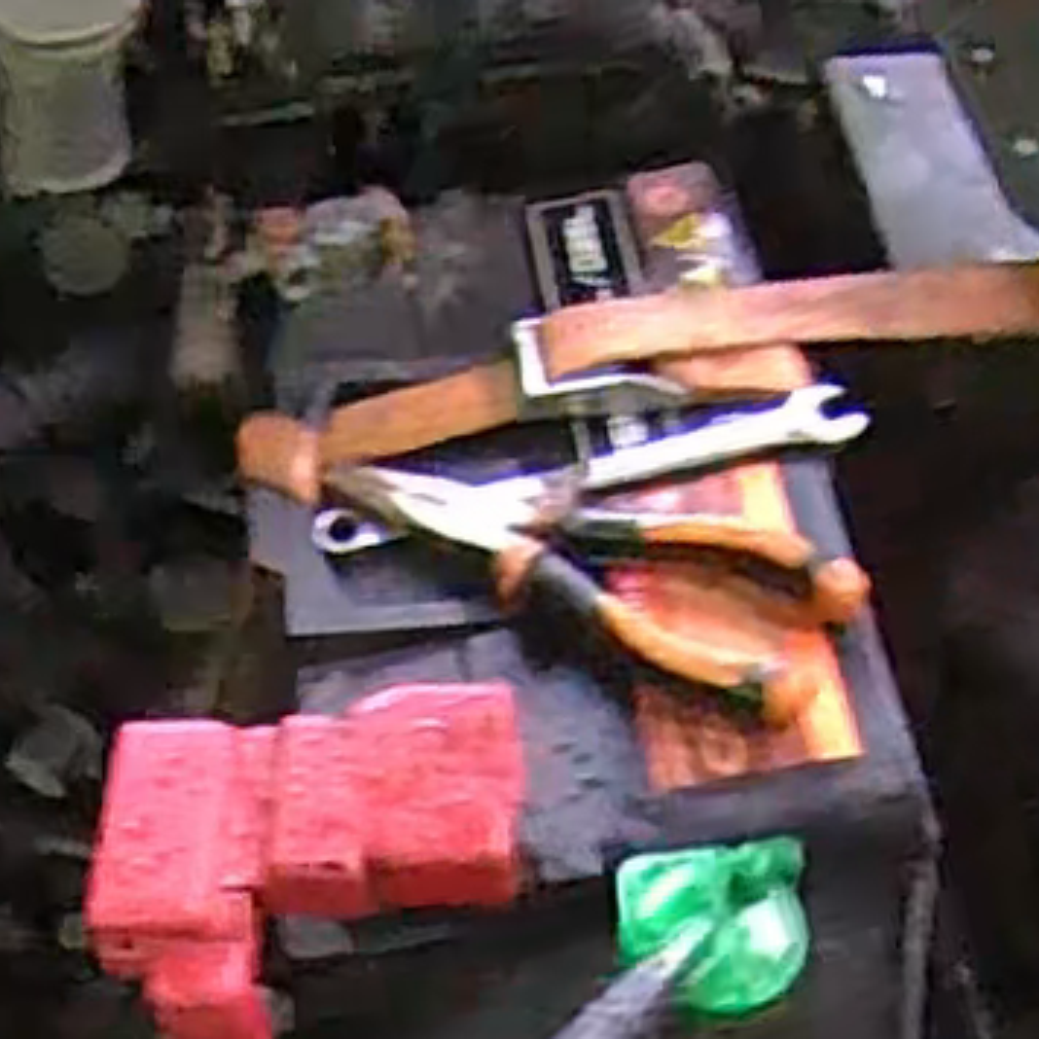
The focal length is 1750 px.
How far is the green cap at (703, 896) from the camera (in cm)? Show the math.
Edges: (615, 925), (809, 925)
Physical size parallel to the image plane ≈ 4.3 cm
Size in the image = 809 − 615 = 194 px
Depth = focal length × physical size ÷ size in the image = 1750 × 4.3 ÷ 194 = 38.8 cm
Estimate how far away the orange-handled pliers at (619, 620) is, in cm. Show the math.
Edges: (329, 473), (811, 699)
Physical size parallel to the image plane ≈ 14.5 cm
Size in the image = √((811 − 329)² + (699 − 473)²) = 532 px
Depth = focal length × physical size ÷ size in the image = 1750 × 14.5 ÷ 532 = 47.7 cm
